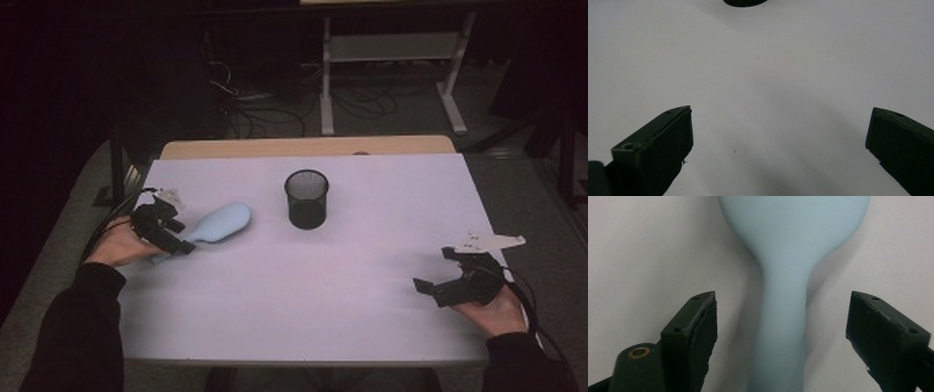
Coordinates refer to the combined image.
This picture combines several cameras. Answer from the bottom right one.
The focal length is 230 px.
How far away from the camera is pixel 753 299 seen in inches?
5.11

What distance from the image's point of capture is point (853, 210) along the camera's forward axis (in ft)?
0.283

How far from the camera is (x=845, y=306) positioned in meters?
0.130

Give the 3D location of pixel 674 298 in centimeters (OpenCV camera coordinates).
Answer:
(-4.9, 0.3, 13.0)

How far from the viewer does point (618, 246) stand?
13.3 centimetres

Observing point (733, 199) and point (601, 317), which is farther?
point (601, 317)

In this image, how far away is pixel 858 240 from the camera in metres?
0.135

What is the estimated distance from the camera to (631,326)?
0.127 m

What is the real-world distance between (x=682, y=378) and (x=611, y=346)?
0.083 meters

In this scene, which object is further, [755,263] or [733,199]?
[755,263]

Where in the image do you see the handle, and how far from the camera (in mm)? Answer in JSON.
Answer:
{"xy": [779, 340], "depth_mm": 82}

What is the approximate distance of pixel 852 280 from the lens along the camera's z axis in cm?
13.2

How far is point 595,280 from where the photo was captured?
0.131 meters

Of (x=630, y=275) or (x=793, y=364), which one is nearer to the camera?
(x=793, y=364)

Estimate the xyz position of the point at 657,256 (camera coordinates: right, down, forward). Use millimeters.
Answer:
(-61, -22, 133)

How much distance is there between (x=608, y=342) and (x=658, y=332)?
2.8 centimetres

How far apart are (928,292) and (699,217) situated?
14.3cm

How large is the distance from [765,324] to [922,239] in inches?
4.65
